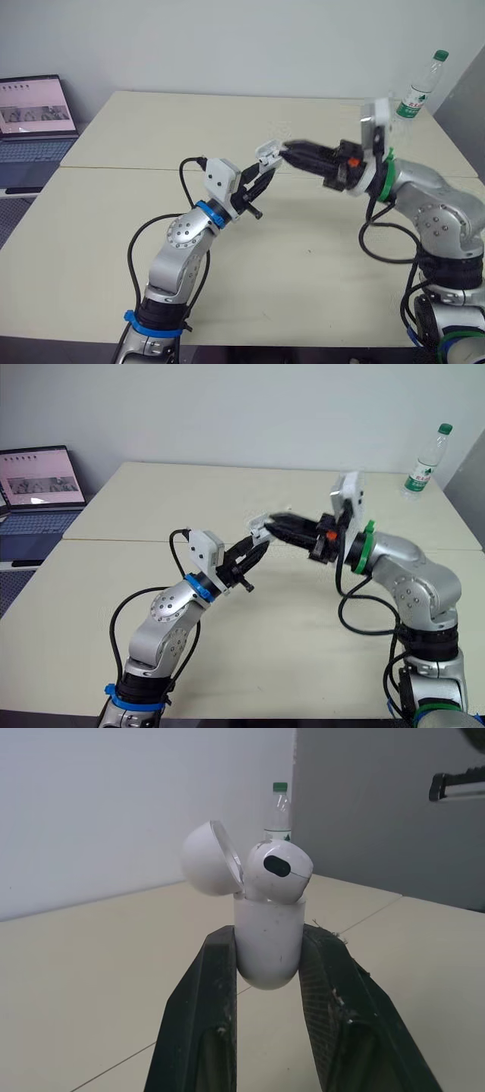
Prompt: In this picture, how far from the camera is the point at (284, 943)?
Response: 83 millimetres

Prompt: Roughly how far is the point at (332, 1072) from the lid near (207, 858) in the actual scene?
Response: 58 millimetres

Prompt: the depth at the lid near (207, 858)?
Response: 77 millimetres

Prompt: Given 110 millimetres, is the point at (287, 931) nearer the camera than that? Return a boolean.
Response: True

